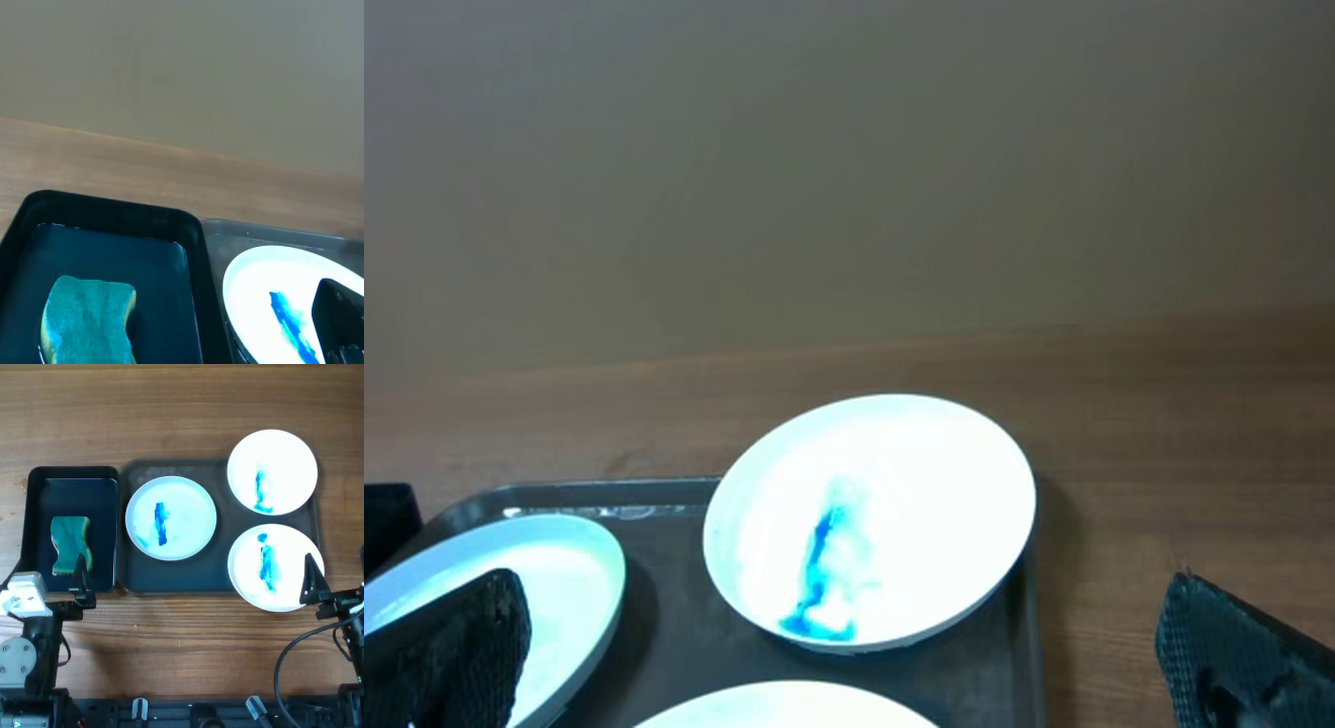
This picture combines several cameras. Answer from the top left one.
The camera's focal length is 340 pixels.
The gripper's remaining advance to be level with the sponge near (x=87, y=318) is 10.1 cm.
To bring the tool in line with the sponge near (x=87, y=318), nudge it left.
